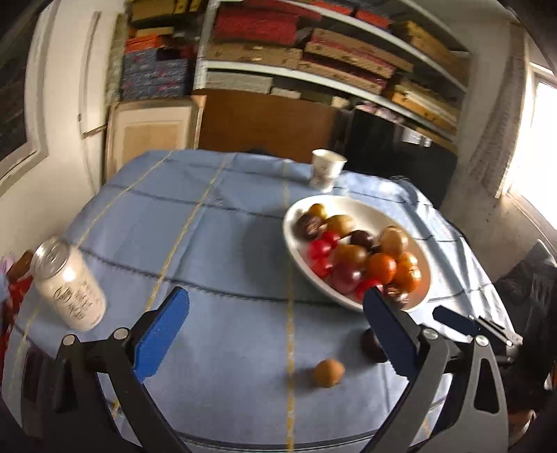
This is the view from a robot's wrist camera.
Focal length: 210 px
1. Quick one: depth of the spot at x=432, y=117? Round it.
105 cm.
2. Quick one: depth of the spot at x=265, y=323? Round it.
22 cm.
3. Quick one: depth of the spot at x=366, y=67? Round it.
91 cm.
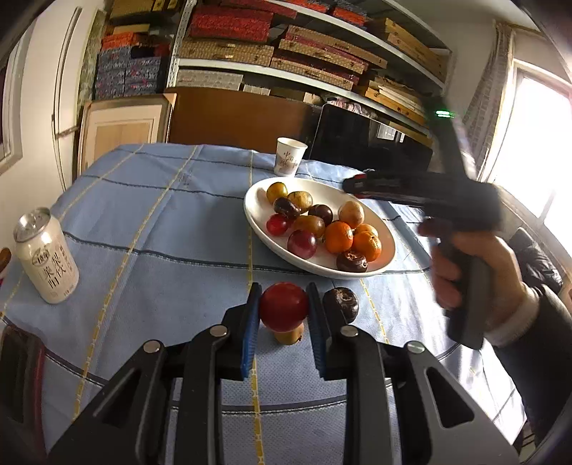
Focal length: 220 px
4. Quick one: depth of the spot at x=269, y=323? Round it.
11 cm.
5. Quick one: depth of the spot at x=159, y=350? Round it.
6 cm.
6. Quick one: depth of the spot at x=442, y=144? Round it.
13 cm.
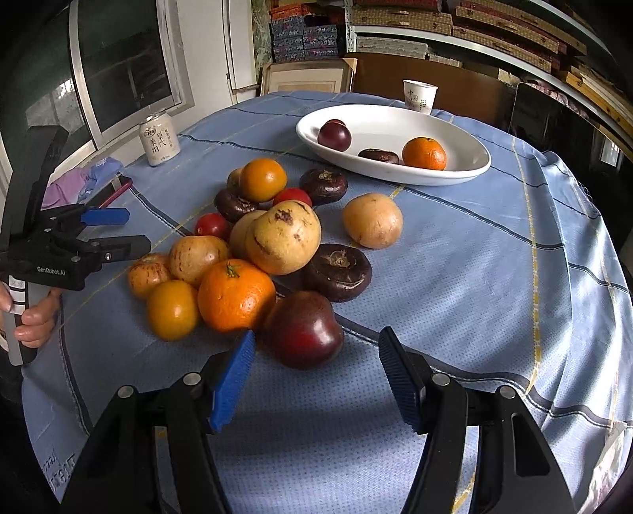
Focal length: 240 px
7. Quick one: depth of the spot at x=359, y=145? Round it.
29 cm.
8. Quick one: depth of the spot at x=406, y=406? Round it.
7 cm.
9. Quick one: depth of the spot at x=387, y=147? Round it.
29 cm.
